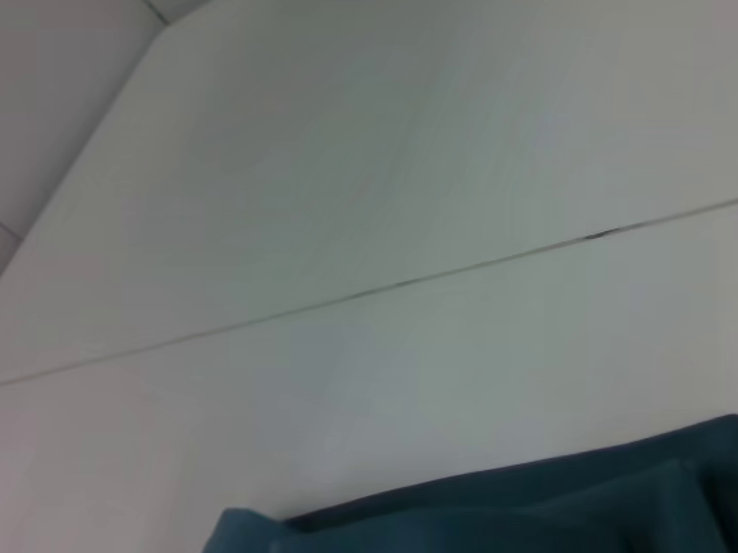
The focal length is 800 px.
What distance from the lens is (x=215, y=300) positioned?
549 millimetres

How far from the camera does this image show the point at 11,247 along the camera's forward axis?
0.927 m

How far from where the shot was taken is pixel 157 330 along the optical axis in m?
0.574

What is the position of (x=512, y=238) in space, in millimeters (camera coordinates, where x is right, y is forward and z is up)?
(72, 400, 19)

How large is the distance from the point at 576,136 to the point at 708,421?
19.6 cm

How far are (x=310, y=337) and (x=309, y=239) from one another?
9.0cm

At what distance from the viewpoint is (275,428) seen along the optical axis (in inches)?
16.64

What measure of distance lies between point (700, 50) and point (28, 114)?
2.609 feet

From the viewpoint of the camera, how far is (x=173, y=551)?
1.346 feet

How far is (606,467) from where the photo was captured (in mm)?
283

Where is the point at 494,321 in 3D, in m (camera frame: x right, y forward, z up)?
(0.058, 0.372, -0.021)

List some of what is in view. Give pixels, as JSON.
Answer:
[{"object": "shirt", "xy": [507, 525]}]

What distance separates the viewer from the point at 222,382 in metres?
0.481

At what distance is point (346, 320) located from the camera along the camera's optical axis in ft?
1.450

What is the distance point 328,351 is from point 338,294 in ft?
0.134

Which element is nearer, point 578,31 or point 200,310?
point 578,31

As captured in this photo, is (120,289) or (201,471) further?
(120,289)

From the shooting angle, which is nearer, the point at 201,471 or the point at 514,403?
the point at 514,403
